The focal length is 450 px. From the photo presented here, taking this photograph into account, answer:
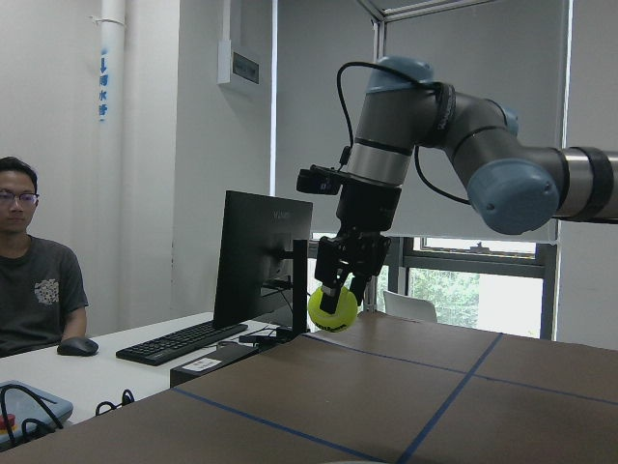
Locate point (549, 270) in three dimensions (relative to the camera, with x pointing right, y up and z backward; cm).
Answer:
(127.2, -19.2, -236.6)

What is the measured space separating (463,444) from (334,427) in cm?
17.4

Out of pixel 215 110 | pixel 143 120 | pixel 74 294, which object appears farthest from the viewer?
pixel 215 110

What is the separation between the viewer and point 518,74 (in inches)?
91.39

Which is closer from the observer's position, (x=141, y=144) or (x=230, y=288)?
(x=230, y=288)

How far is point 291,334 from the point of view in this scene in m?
1.330

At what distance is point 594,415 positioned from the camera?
70.6 cm

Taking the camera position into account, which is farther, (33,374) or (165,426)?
(33,374)

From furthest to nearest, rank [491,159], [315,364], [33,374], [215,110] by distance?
[215,110], [33,374], [315,364], [491,159]

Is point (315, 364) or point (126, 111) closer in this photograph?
point (315, 364)

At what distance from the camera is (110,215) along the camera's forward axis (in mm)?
2429

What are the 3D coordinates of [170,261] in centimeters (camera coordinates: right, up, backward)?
(-71.9, -14.3, -232.8)

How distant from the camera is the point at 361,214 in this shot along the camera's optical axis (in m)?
0.557

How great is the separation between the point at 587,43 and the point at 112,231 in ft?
8.482

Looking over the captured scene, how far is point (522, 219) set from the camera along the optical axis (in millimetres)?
449

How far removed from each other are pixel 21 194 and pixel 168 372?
95.3cm

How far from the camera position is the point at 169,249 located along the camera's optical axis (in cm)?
233.0

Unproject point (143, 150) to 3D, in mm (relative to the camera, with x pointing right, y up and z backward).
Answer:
(-884, 446, -2393)

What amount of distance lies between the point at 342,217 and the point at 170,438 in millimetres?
364

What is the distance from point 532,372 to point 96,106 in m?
2.455

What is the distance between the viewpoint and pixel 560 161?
0.472m

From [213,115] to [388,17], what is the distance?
1.420 meters

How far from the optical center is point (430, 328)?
1.219 metres
